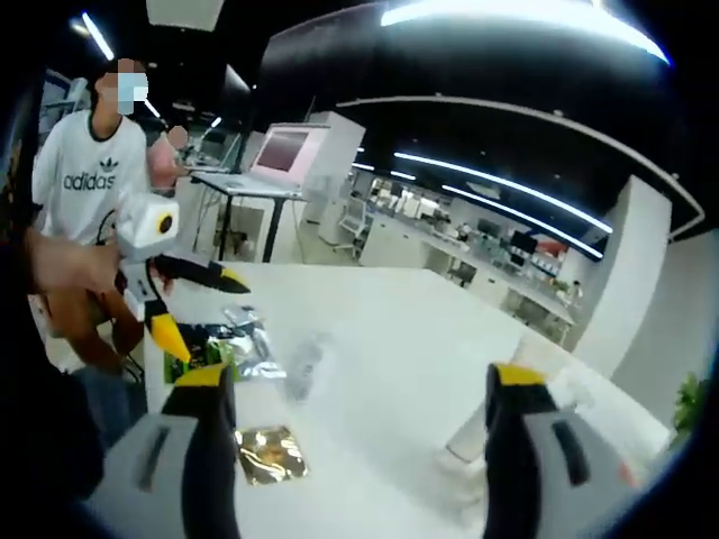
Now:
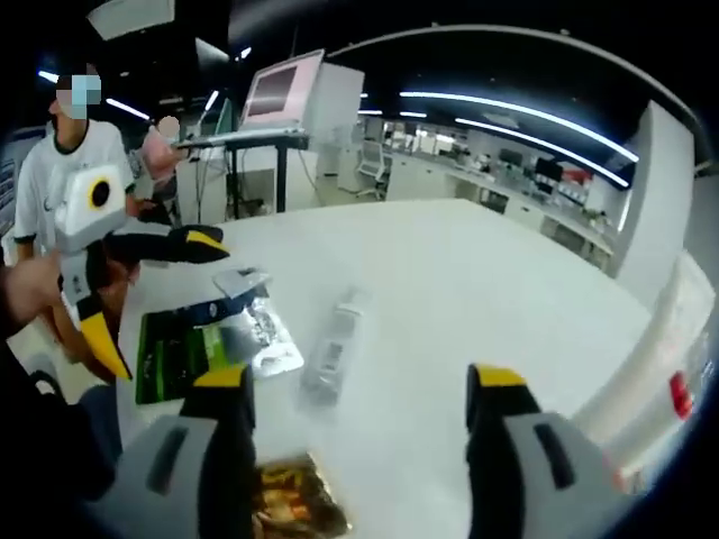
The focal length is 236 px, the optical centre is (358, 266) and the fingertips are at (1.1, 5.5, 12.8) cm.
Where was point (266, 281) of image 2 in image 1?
[262, 319]
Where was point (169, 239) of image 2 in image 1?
[207, 270]
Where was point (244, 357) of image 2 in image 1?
[247, 366]
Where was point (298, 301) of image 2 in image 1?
[284, 336]
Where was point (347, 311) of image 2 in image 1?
[320, 348]
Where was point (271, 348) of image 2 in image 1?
[265, 363]
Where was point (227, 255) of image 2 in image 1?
[248, 291]
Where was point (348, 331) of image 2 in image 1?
[319, 359]
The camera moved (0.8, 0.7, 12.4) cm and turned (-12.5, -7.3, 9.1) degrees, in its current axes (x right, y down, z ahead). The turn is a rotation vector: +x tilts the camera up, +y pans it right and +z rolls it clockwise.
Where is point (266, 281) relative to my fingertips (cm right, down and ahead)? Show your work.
Same point in image 1: (262, 319)
Lens distortion: too large to triangulate
Depth by eye ≈ 27.4 cm
Right of the camera ≈ -11.2 cm
Down from the camera ≈ 1.8 cm
Offset = (right, down, depth) - fingertips = (-11.2, 1.8, 27.4) - (1.1, 5.5, 12.8) = (-12.3, -3.7, 14.6) cm
Is that point where the fingertips would close? no
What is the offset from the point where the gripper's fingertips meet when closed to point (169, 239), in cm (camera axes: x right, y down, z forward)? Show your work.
Same point in image 1: (207, 270)
Lens distortion: too large to triangulate
Depth by eye ≈ 17.3 cm
Right of the camera ≈ -18.3 cm
Down from the camera ≈ -2.6 cm
Offset = (right, down, depth) - fingertips = (-18.3, -2.6, 17.3) - (1.1, 5.5, 12.8) = (-19.4, -8.1, 4.5) cm
Is that point where the fingertips would close? no
